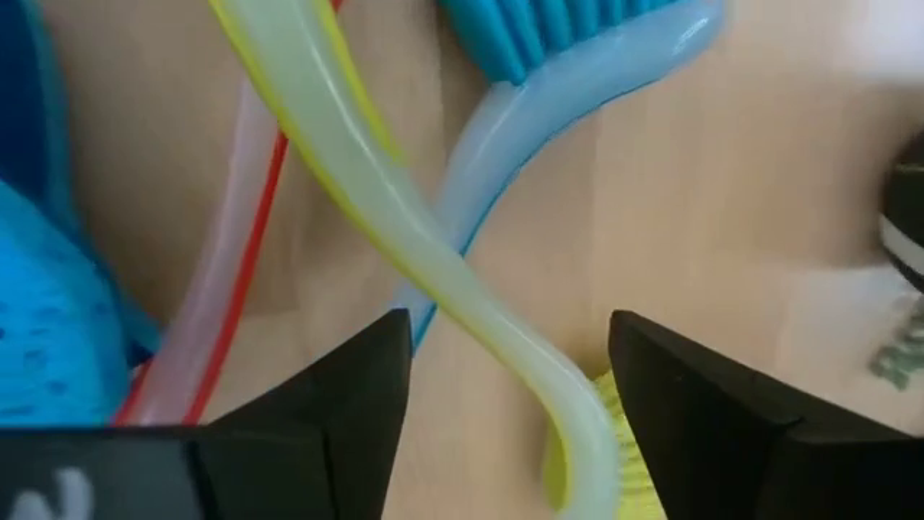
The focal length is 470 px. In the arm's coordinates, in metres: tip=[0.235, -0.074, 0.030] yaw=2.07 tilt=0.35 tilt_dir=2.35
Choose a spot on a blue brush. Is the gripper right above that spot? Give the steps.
Blue brush: at (579, 58)
Going straight down, the gripper lands at: (478, 310)
Error right in the image ≈ 0.022 m
Error up in the image ≈ 0.063 m
Image right, in the arm's axes = (cos(yaw), sin(yaw)) = (cos(2.07), sin(2.07)) = (-0.479, 0.878)
Image up, in the arm's axes = (-sin(yaw), cos(yaw)) = (-0.878, -0.479)
Move = error right × image right + error up × image up = 0.022 × (-0.479, 0.878) + 0.063 × (-0.878, -0.479) = (-0.066, -0.011) m
Target = tip + move = (0.235, -0.074) + (-0.066, -0.011) = (0.169, -0.085) m
Length of the move = √((-0.066)² + (-0.011)²) = 0.067 m
Lined up (within 0.02 m)? 0.067 ≥ 0.02, so no
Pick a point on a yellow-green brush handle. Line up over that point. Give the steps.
Yellow-green brush handle: at (432, 275)
Going straight down, the gripper lands at: (478, 310)
Error right in the image ≈ -0.013 m
Error up in the image ≈ 0.012 m
Image right, in the arm's axes = (cos(yaw), sin(yaw)) = (cos(2.07), sin(2.07)) = (-0.479, 0.878)
Image up, in the arm's axes = (-sin(yaw), cos(yaw)) = (-0.878, -0.479)
Move = error right × image right + error up × image up = -0.013 × (-0.479, 0.878) + 0.012 × (-0.878, -0.479) = (-0.004, -0.017) m
Target = tip + move = (0.235, -0.074) + (-0.004, -0.017) = (0.231, -0.091) m
Length of the move = √((-0.004)² + (-0.017)²) = 0.017 m
Already lined up (within 0.02 m)? 0.017 < 0.02, so yes
